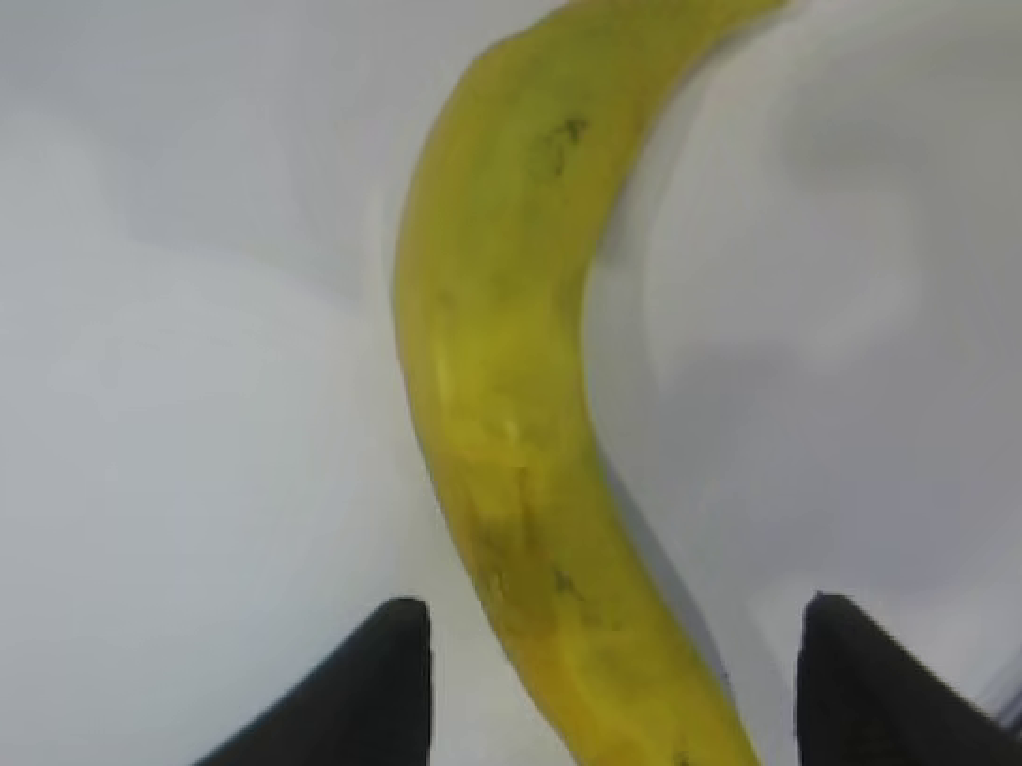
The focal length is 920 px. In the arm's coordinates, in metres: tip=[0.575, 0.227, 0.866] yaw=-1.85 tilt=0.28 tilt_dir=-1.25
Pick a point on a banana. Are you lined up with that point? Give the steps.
Banana: at (538, 132)
Where the gripper would land: (552, 536)
Error right in the image ≈ -0.001 m
Error up in the image ≈ 0.072 m
Image right, in the arm's axes = (cos(yaw), sin(yaw)) = (cos(-1.85), sin(-1.85)) = (-0.276, -0.961)
Image up, in the arm's axes = (-sin(yaw), cos(yaw)) = (0.961, -0.276)
Move = error right × image right + error up × image up = -0.001 × (-0.276, -0.961) + 0.072 × (0.961, -0.276) = (0.069, -0.019) m
New position = tip + move = (0.575, 0.227) + (0.069, -0.019) = (0.644, 0.208) m
Length of the move = √(0.069² + (-0.019)²) = 0.072 m
Lined up (within 0.02 m)? 0.072 ≥ 0.02, so no
